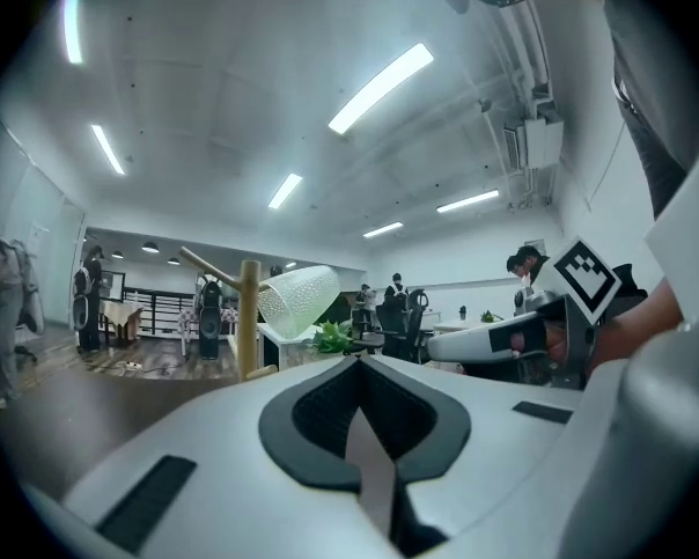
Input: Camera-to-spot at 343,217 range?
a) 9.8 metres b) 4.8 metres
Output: b
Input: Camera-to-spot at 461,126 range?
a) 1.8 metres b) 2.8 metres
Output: a
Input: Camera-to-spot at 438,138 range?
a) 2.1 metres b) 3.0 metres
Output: a
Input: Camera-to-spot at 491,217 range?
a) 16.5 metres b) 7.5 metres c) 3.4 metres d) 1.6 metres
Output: c
